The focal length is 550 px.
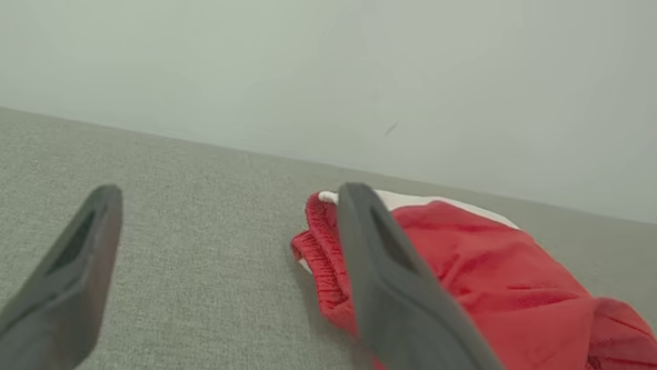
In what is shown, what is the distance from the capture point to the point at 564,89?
72.5 centimetres

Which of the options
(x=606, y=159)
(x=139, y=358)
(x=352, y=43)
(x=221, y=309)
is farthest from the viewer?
(x=606, y=159)

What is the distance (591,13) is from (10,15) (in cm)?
66.4

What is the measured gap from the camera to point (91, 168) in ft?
1.207

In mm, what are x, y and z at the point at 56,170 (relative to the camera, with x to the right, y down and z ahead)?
(-189, -10, 351)

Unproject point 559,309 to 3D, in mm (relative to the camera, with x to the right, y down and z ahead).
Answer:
(111, 61, 285)

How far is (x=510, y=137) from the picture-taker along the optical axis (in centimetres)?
73.9

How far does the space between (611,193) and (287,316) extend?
662 millimetres

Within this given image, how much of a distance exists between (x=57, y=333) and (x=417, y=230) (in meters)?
0.280

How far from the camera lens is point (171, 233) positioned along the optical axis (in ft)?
1.063

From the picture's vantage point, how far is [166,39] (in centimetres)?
58.5

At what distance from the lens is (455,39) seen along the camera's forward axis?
26.12 inches

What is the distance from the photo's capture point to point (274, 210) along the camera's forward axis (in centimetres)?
39.0

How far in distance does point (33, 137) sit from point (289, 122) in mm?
332

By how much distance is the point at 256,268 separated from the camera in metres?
0.320

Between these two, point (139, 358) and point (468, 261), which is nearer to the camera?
point (139, 358)

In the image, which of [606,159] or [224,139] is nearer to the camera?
[224,139]

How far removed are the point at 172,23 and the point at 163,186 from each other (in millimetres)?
277

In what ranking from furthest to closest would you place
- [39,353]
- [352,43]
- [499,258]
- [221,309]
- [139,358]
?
1. [352,43]
2. [499,258]
3. [221,309]
4. [139,358]
5. [39,353]

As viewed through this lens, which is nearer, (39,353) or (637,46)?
(39,353)

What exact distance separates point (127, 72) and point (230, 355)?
0.437 metres

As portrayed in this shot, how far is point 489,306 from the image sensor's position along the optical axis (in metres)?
0.293

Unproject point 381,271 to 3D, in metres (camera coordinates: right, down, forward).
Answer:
(0.008, 0.013, 0.085)
